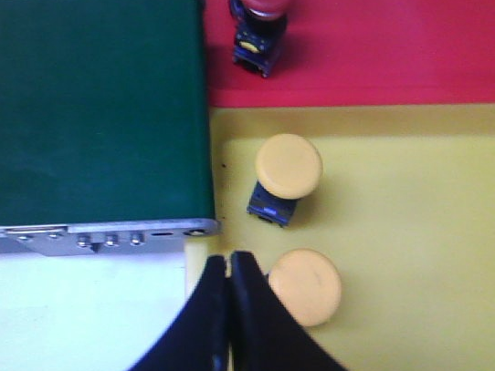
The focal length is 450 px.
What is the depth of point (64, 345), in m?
0.282
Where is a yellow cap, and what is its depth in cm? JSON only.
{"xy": [289, 166], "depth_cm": 24.7}
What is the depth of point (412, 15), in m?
0.377
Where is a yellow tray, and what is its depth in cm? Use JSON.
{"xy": [416, 209], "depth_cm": 32.1}
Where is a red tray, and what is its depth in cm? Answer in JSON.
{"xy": [384, 31], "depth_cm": 37.0}
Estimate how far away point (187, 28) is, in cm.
28.2
